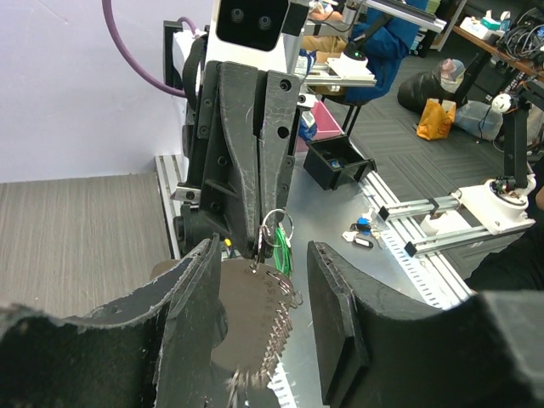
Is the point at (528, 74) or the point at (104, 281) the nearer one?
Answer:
point at (104, 281)
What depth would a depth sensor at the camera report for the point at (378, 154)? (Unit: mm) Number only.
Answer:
2561
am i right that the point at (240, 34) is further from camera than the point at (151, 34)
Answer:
nope
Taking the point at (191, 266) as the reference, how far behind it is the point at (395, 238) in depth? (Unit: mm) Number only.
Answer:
684
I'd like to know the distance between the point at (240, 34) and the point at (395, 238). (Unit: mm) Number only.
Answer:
678
